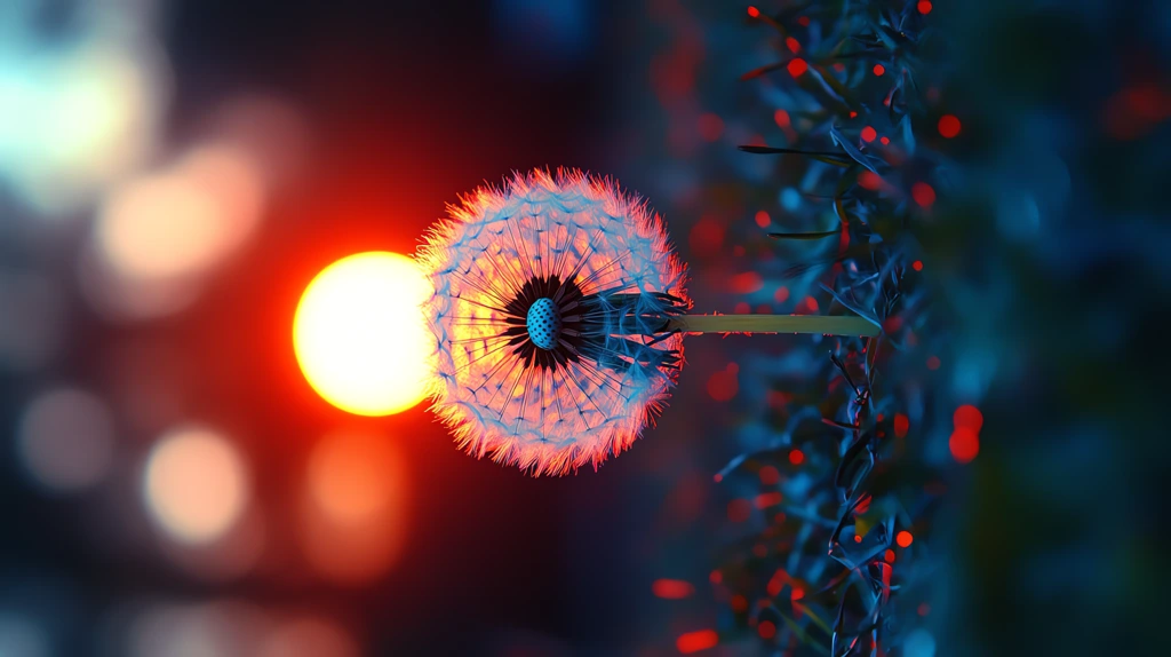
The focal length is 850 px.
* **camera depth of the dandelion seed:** 13.7 cm
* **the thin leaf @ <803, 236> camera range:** 14.5 cm
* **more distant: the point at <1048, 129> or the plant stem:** The plant stem
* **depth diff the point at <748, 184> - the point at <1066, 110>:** 10.6 cm
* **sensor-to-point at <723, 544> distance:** 21.1 cm
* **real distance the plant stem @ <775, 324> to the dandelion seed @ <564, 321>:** 3.3 cm
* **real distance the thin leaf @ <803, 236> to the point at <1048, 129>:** 4.7 cm
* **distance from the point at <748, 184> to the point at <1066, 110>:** 10.7 cm
